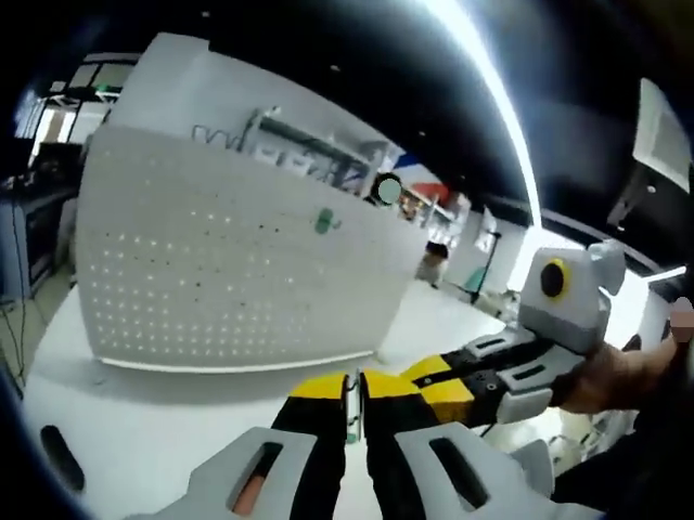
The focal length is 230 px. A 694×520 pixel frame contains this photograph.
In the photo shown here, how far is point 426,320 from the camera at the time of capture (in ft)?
3.525

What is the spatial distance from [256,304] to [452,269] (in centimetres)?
528.9

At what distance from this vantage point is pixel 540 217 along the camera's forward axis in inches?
138.60

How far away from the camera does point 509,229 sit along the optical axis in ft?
14.500

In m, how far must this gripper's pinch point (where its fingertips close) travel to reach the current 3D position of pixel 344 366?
0.443

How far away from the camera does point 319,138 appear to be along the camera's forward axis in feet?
7.092

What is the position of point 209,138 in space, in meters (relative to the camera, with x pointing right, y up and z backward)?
(-1.574, 1.423, -1.944)

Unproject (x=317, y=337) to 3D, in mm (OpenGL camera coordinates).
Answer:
(-69, -152, -466)

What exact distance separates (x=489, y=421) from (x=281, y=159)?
235.1 centimetres

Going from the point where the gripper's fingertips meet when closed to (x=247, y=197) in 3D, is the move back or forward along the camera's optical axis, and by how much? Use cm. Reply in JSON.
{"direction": "forward", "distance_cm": 16.1}

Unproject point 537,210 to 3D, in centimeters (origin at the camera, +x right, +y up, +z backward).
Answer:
(346.1, 100.5, -313.9)

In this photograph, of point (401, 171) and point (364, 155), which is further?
point (401, 171)

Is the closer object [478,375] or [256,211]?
[478,375]

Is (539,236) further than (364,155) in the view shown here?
Yes

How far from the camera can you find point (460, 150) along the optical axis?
3073 millimetres

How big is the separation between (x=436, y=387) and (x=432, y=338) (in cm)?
85.0

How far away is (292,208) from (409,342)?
63.9 centimetres

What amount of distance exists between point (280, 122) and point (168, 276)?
7.163 ft

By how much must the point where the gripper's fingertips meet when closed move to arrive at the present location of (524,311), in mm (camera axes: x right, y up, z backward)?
(135, 15, -12)

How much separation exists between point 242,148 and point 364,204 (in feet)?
6.470

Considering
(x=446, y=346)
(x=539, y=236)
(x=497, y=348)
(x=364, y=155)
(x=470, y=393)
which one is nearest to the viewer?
(x=470, y=393)

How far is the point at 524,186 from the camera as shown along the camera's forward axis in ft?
10.470

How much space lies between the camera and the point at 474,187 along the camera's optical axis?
4.200 m

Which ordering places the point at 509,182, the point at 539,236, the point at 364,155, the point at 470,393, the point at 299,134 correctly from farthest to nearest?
1. the point at 539,236
2. the point at 509,182
3. the point at 364,155
4. the point at 299,134
5. the point at 470,393

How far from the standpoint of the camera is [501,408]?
0.082 metres

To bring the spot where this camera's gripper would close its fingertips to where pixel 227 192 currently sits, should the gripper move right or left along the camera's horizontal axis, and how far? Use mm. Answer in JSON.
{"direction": "left", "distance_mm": 161}

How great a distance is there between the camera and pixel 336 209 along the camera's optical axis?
38.0 centimetres
